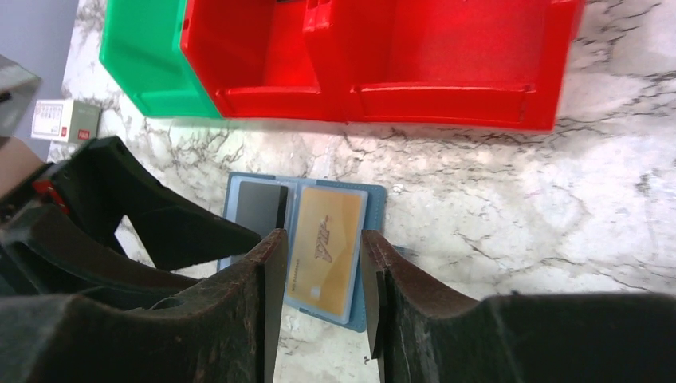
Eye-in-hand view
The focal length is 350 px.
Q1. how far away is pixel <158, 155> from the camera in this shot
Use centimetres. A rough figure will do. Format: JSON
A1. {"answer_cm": 39}

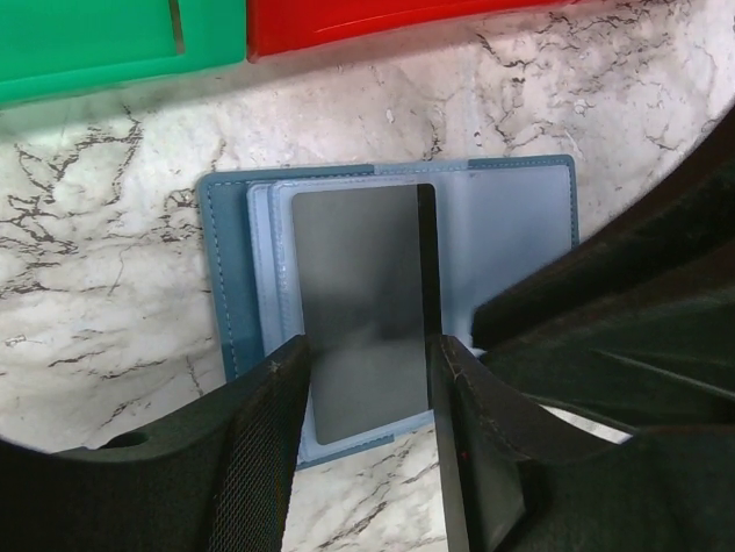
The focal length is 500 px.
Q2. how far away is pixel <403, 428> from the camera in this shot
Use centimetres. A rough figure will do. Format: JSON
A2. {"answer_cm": 19}

